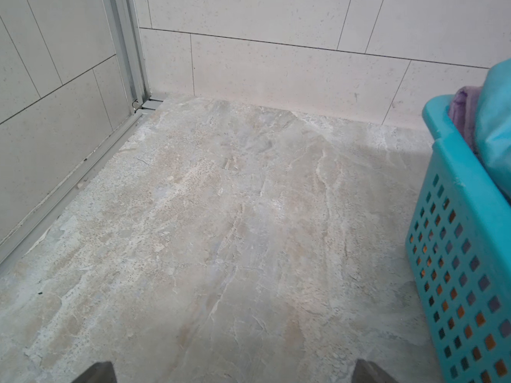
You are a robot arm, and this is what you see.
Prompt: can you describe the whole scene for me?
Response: it's a mostly bare surface with a beige and grey stone-like pattern, with pale tiled walls behind it and on the left. a teal basket with some fabric-like stuff in it sits at the right edge. two dark gripper tips poke in at the bottom.

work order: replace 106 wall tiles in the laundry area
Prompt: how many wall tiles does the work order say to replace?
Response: 106 tiles

Prompt: In which direction and by how much should the end effector translate sideways to align with the basket near (474, 293)? Reply in plain English.
Response: 118 mm right to line up with the basket near (474, 293).

Prompt: Along the gripper's forward direction, how far do the fingertips have left to the basket near (474, 293)? Reply in plain English.
Response: Still 36 mm.

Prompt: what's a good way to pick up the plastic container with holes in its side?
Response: grip it firmly by the rim

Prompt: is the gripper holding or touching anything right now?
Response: no, it doesn't look like it's holding anything.

